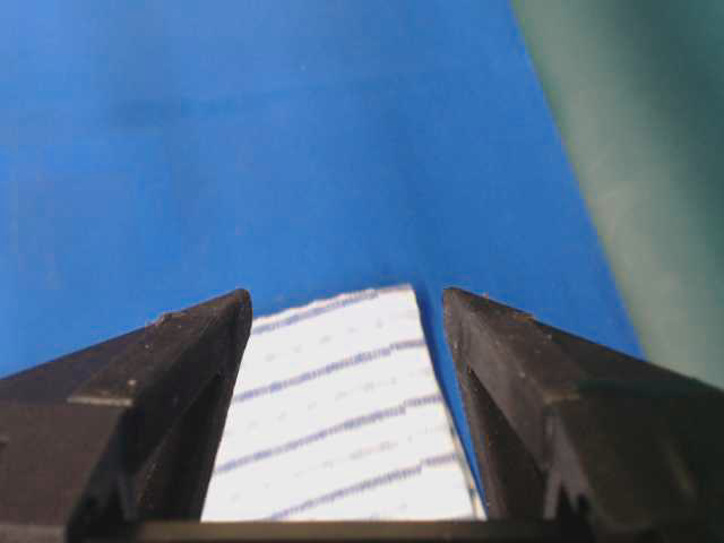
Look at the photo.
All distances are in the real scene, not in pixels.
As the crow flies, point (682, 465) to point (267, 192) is 11.9 inches.
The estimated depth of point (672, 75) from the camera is 14.8 inches.
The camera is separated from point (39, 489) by 2.7 inches.
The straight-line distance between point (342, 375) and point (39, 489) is 10.3 inches.
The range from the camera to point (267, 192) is 14.1 inches.
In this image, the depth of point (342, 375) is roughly 12.9 inches.
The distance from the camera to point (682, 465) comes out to 2.9 inches.
